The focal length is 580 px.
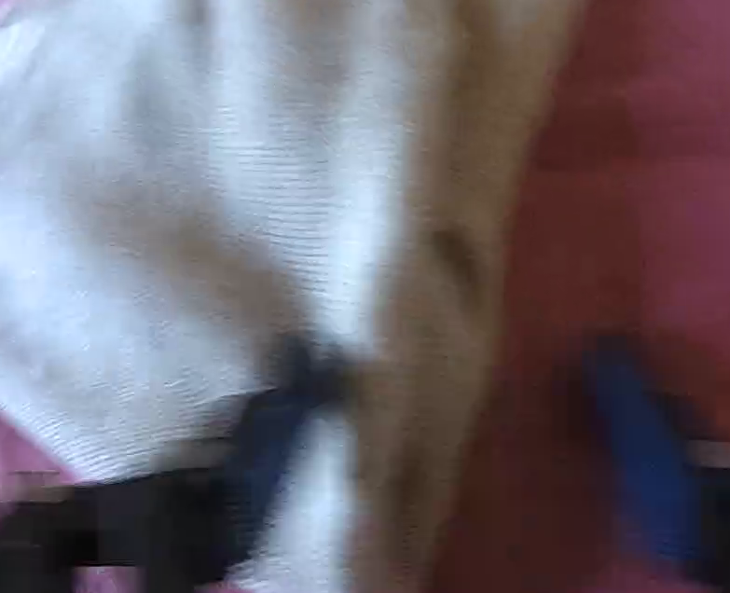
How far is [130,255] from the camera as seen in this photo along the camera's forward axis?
14.5 cm

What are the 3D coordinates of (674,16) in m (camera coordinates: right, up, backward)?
(0.080, 0.072, -0.123)

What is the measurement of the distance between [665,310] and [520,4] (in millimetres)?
81

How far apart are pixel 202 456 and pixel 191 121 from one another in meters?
0.101

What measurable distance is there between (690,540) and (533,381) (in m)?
0.056

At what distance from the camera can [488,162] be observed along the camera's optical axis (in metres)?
0.120

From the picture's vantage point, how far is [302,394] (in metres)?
0.095

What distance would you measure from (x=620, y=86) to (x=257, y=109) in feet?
0.288

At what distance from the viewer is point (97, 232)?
0.153 metres

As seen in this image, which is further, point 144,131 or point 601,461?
point 144,131

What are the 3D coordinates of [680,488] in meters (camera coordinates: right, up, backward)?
(0.041, -0.027, -0.067)

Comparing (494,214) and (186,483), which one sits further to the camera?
(494,214)

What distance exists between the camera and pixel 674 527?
66 mm

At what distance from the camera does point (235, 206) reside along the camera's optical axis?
0.134 metres

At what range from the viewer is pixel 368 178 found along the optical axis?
0.116 meters

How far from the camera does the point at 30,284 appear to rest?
16.9cm

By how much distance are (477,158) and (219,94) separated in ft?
0.232

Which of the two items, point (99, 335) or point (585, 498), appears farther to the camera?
point (99, 335)

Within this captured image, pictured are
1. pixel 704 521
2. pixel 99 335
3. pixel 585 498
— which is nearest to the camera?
pixel 704 521

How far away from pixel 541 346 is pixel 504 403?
14 millimetres

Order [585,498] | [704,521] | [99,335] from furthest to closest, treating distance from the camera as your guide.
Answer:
1. [99,335]
2. [585,498]
3. [704,521]

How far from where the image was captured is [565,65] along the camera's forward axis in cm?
12.9

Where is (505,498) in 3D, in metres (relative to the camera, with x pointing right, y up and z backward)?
(0.027, -0.042, -0.111)
